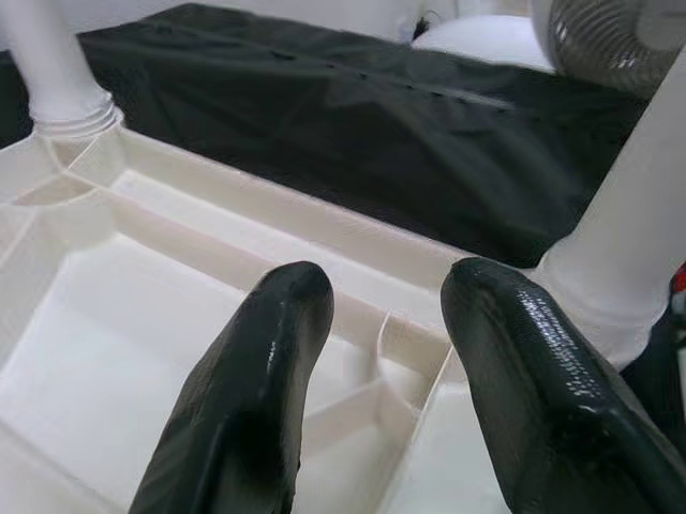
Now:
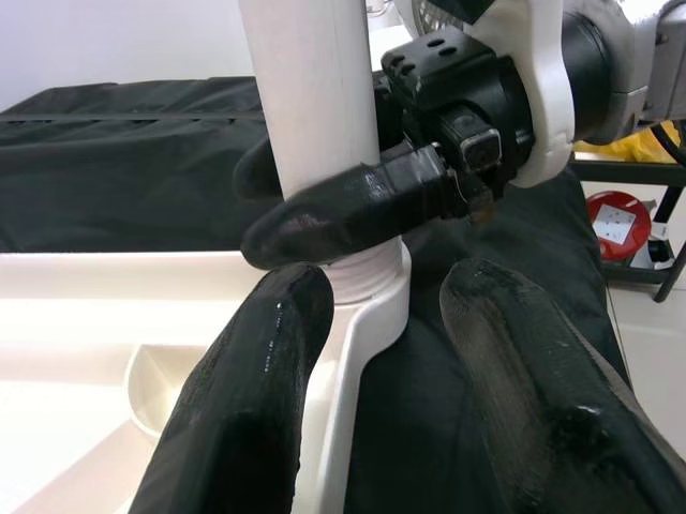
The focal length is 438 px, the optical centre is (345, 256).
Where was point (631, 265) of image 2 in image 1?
out of view
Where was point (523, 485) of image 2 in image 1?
on the gripper
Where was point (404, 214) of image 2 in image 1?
moved
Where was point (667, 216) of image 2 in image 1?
out of view
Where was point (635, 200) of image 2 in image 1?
out of view
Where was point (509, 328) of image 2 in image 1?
on the gripper
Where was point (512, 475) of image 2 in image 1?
on the gripper
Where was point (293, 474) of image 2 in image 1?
on the gripper
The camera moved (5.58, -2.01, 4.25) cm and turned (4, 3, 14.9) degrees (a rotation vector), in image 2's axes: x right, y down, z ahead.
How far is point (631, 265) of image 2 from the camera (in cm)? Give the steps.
In image 1: out of view, so can't triangulate
Depth: about 95.8 cm
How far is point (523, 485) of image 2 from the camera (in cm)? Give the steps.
In image 1: it moves with the camera, so can't triangulate
Depth: about 6.3 cm
